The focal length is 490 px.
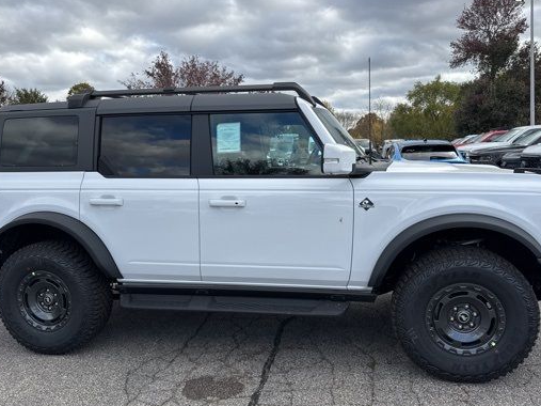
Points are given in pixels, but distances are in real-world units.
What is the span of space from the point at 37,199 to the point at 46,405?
1.47 meters

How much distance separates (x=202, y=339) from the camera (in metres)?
4.04

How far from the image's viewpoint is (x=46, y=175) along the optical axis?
3.74 metres

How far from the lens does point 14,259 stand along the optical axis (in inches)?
149

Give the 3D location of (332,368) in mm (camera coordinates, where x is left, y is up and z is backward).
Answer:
(-439, -1168, -3466)

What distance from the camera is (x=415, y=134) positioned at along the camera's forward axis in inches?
2134

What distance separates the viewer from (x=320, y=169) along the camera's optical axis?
3341 mm

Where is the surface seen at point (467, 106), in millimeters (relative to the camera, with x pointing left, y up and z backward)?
(-13520, 6606, -33836)

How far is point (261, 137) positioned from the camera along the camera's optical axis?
3467 millimetres

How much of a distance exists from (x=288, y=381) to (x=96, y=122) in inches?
91.6

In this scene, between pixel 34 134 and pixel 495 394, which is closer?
pixel 495 394

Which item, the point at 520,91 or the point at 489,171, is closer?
the point at 489,171

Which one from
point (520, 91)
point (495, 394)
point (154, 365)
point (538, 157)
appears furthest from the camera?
point (520, 91)

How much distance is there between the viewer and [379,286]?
11.3ft

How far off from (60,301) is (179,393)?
128 centimetres

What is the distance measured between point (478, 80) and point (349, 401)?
35.3m

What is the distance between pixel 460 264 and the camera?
3.13m

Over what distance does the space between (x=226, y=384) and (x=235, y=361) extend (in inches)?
13.1

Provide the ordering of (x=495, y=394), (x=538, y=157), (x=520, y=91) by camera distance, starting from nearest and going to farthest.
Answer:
(x=495, y=394), (x=538, y=157), (x=520, y=91)

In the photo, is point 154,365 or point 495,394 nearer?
point 495,394

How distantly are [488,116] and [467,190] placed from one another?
109 feet

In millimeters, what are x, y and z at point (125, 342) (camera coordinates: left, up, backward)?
(1183, -1136, -4014)

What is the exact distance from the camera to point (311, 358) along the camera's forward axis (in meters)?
3.62
